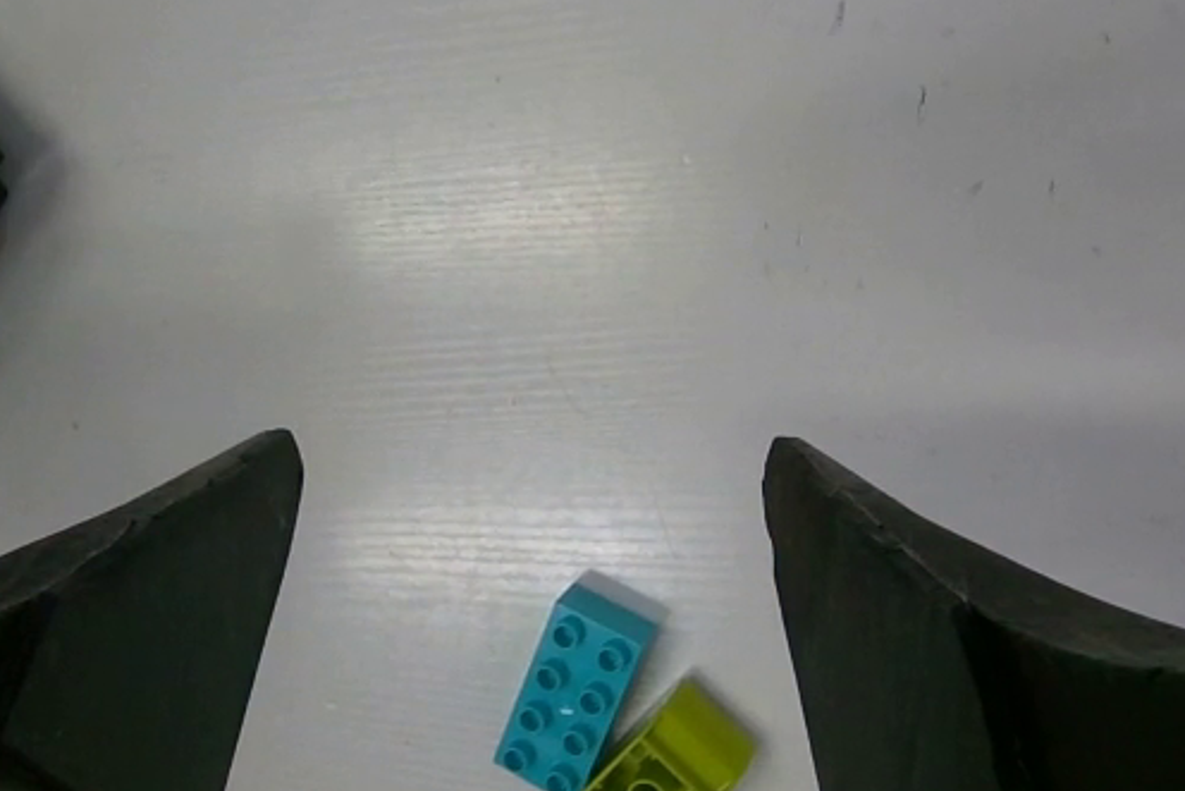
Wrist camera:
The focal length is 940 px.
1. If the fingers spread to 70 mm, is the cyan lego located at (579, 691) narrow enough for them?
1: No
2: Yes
2
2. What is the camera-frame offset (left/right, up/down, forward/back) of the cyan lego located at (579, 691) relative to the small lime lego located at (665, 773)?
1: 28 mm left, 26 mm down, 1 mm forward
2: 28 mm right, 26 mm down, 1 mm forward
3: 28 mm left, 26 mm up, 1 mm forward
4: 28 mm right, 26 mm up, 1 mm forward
3
